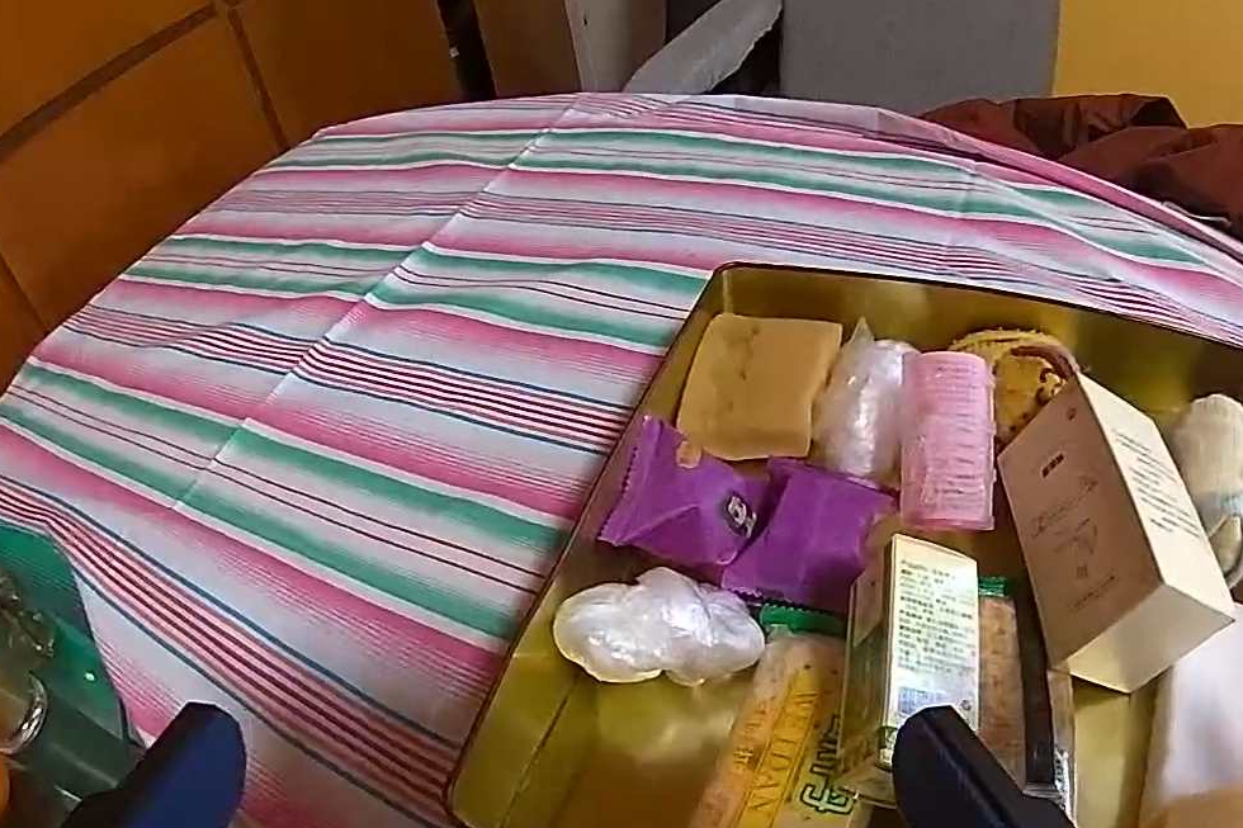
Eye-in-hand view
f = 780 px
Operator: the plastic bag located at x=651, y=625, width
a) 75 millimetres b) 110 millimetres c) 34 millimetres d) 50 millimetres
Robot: c) 34 millimetres
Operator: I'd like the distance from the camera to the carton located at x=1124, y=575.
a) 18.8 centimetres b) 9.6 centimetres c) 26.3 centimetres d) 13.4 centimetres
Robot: a) 18.8 centimetres
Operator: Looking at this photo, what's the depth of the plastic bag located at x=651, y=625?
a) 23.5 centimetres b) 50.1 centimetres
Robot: a) 23.5 centimetres
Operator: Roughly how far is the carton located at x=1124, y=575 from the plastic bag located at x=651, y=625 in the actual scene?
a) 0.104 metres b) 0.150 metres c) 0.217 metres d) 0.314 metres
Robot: b) 0.150 metres
